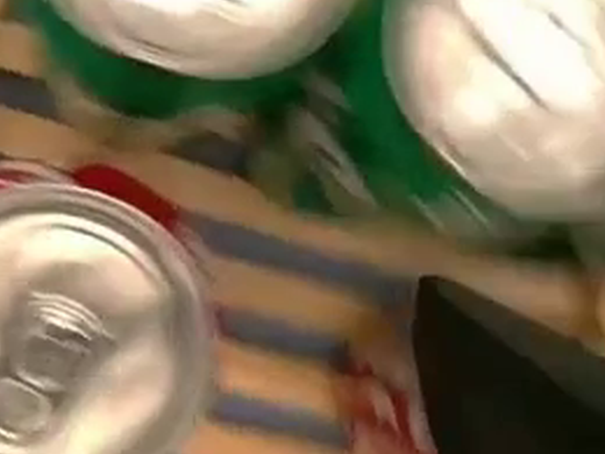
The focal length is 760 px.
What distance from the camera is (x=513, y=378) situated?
8.4 centimetres

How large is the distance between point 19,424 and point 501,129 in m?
0.092

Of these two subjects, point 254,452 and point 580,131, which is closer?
point 580,131

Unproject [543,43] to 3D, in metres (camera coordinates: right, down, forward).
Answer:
(0.039, -0.031, 0.132)

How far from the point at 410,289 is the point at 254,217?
0.058 meters

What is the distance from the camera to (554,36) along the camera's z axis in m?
0.133

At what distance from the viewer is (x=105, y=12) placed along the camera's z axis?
114 millimetres

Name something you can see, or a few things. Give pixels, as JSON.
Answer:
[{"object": "red can", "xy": [70, 343]}]

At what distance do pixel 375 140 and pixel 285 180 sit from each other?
102 mm

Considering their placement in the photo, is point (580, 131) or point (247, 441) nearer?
point (580, 131)

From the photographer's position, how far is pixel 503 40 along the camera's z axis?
0.131 meters

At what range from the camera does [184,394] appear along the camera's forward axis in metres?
0.122

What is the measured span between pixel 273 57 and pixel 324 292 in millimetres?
143

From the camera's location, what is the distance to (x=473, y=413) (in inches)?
3.66

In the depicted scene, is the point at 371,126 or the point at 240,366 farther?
the point at 240,366

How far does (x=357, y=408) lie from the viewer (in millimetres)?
256

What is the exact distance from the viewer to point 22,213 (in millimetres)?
116

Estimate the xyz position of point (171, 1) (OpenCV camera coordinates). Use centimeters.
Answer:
(-2.1, -3.6, 11.7)
